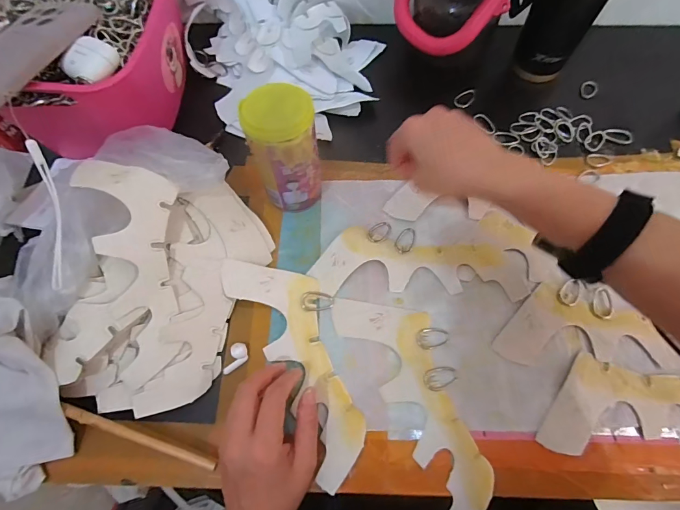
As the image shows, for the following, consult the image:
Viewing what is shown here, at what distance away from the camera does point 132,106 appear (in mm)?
405

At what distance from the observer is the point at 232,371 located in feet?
1.199

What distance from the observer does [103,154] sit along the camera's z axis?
1.226 feet

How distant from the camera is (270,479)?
0.924 feet

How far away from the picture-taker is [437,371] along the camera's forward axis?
14.15 inches

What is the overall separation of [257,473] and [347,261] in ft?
0.688

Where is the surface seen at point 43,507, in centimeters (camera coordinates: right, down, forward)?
(-81.6, 69.5, 102.0)

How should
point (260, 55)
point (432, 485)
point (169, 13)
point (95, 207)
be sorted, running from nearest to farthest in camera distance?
point (432, 485) → point (95, 207) → point (169, 13) → point (260, 55)

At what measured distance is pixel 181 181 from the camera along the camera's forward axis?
0.356 meters

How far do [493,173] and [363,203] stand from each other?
16.9cm

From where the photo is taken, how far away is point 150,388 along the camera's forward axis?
34.5cm

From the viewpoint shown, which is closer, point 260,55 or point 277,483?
point 277,483

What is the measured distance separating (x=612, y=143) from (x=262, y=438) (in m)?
0.520

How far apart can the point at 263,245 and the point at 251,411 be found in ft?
0.568

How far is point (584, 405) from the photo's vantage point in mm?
341

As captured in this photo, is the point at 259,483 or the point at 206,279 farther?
the point at 206,279

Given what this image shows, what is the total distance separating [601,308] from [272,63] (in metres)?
0.474

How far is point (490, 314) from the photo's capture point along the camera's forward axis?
37.6cm

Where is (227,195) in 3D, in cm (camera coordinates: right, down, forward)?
(-12.3, -6.5, 40.6)

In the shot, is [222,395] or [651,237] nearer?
[651,237]

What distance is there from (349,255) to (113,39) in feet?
1.104

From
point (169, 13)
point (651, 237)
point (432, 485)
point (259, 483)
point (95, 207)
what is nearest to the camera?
point (651, 237)

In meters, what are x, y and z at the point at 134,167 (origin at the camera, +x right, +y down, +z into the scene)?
(-0.196, -0.083, 0.355)
